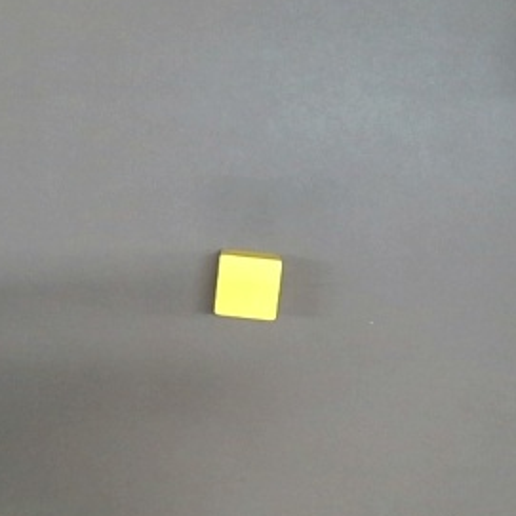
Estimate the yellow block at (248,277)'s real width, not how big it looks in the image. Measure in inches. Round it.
2

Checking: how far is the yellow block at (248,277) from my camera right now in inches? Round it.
23

